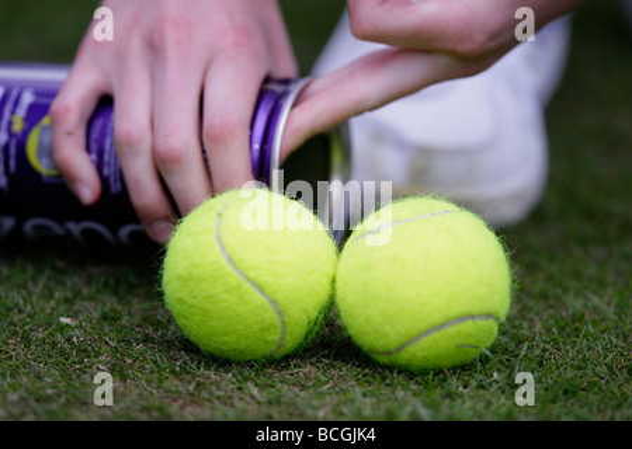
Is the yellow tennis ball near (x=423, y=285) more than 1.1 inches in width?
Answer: Yes.
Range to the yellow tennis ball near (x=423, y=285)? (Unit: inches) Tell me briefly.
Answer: Measured from the camera, the yellow tennis ball near (x=423, y=285) is 16.2 inches away.
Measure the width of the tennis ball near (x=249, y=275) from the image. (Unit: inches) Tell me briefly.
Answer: The tennis ball near (x=249, y=275) is roughly 2.6 inches across.
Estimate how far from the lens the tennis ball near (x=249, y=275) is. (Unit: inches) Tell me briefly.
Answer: The tennis ball near (x=249, y=275) is at a depth of 16.4 inches.
